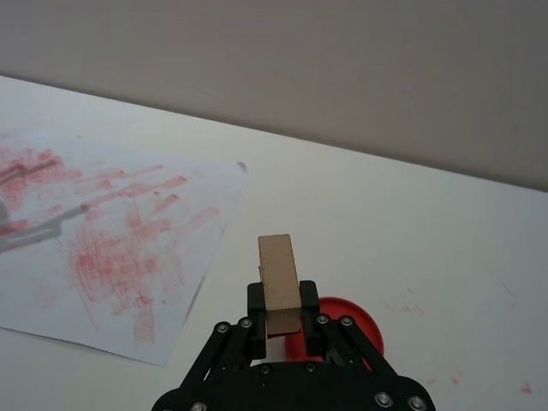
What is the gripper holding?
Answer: A light brown block
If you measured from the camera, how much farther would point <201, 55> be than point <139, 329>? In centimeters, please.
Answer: Approximately 14.1 cm.
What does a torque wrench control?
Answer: How tightly a fastener is turned
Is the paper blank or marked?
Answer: It is marked with red and grey streaks.
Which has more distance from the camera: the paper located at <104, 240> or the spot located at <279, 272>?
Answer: The paper.
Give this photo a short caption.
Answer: Robot gripper beside a marked sheet
